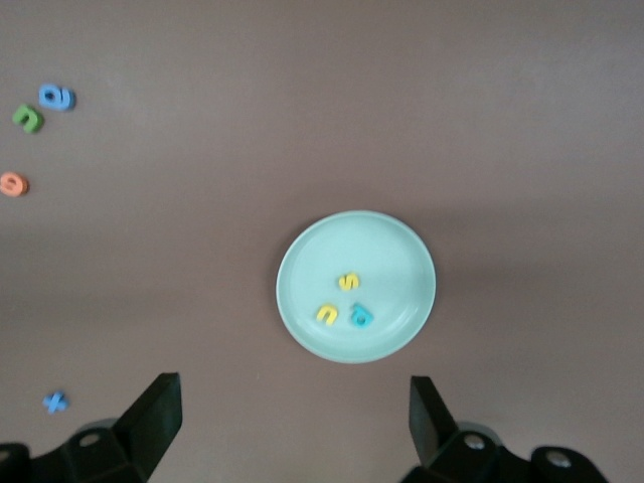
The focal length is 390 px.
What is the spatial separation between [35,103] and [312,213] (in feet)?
1.122

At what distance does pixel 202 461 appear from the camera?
1.852ft

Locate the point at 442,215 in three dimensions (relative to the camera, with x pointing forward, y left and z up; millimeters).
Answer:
(488, -148, 34)

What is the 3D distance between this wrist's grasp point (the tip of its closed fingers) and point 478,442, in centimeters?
8.0

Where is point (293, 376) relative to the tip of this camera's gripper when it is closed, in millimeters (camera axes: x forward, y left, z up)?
(372, 32, -124)

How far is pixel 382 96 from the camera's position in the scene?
0.453 m

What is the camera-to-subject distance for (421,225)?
0.491 metres

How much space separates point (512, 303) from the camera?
519 mm

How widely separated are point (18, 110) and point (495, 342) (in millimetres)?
654

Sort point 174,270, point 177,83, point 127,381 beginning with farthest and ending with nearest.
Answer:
point 127,381, point 174,270, point 177,83

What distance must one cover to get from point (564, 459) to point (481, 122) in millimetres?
438

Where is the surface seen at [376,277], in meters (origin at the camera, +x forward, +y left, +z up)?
(0.500, -0.067, -0.044)

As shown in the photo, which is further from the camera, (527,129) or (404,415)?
(404,415)

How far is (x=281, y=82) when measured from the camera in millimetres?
445

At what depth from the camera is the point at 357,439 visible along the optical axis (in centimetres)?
56.2

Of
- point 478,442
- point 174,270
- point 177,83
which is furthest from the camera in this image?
point 174,270

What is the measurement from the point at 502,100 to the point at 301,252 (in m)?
0.301

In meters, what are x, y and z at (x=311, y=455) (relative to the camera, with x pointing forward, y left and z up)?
(0.567, 0.019, -0.311)

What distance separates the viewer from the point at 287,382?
21.16 inches

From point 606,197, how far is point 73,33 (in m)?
0.662

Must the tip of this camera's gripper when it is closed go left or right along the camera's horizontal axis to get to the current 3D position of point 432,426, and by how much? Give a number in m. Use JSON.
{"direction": "right", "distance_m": 0.043}

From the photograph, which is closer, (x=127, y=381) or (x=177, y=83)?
(x=177, y=83)

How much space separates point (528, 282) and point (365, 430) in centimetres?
30.7

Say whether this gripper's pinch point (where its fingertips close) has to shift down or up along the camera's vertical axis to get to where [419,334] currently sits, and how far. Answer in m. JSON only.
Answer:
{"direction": "down", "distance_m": 0.064}

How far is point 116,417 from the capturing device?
0.543 m

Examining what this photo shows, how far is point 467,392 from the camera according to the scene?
549mm

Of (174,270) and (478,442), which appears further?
(174,270)
